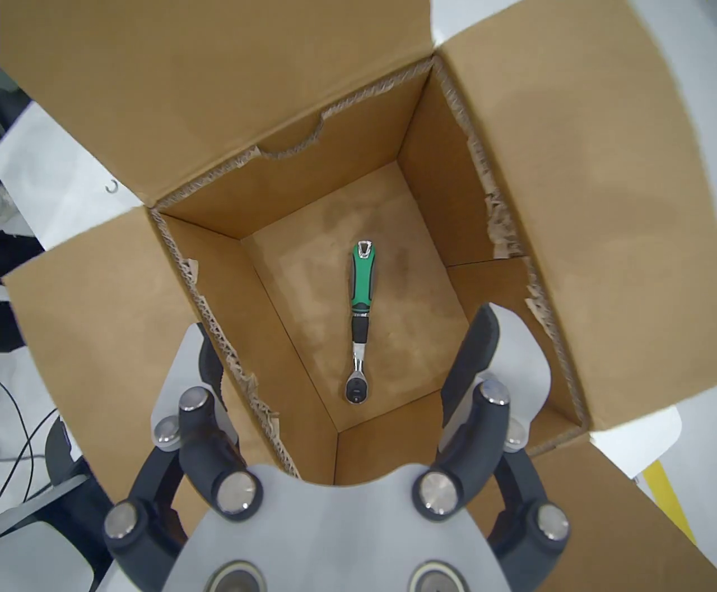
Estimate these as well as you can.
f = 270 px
Question: At what distance from the camera does the green-handled ratchet at (359, 315) appear (centimetres)? Tell me briefly.
Answer: About 33.2 cm from the camera.

Question: Which is farther from the spot the photo was taken from, the point at (513, 293) or the point at (429, 37)? Answer in a sentence.
Answer: My answer is the point at (513, 293).

Question: Which sits further from the lens, the box at (324, 164) or the point at (301, 320)? Answer in a sentence.
Answer: The more distant is the point at (301, 320).

Question: In three-dimensional space, how far apart are the green-handled ratchet at (359, 315) and the box at (324, 164) (centimetres)? Answer in a sentence.
Answer: I'd say 17.1 cm.

Question: Is it the point at (462, 190) or the point at (480, 168) that's farther from the camera? Answer in a sentence.
Answer: That's the point at (462, 190).

Question: How much distance separates the camera from the point at (408, 204) (centimetres)? Tell me briefly.
Answer: Looks like 34.1 cm.

